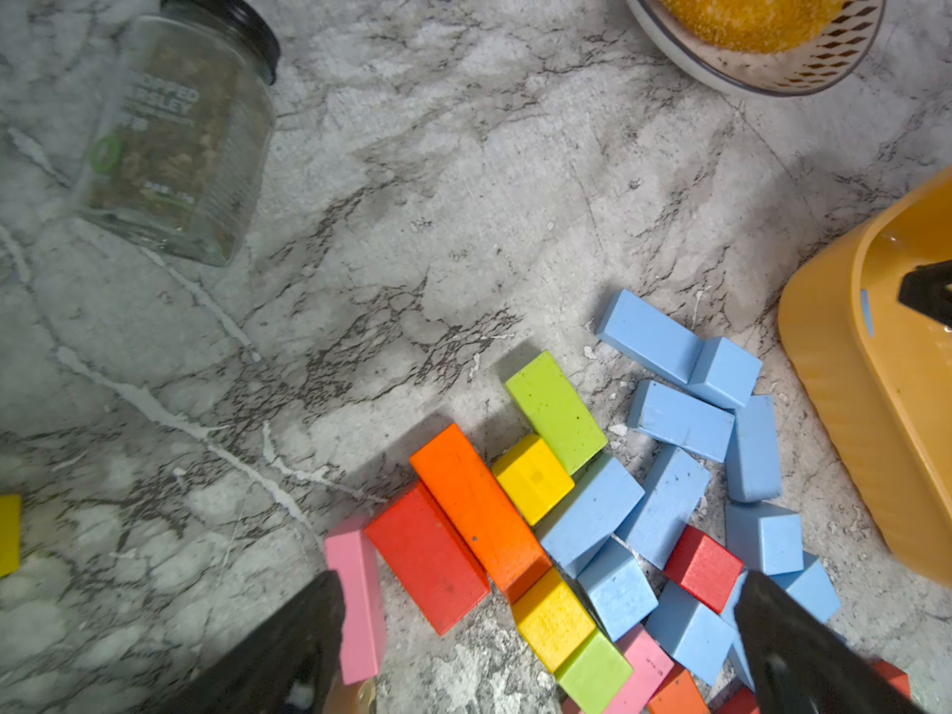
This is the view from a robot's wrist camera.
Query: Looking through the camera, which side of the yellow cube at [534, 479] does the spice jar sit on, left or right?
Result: left
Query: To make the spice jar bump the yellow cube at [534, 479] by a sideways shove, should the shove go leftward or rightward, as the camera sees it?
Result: rightward
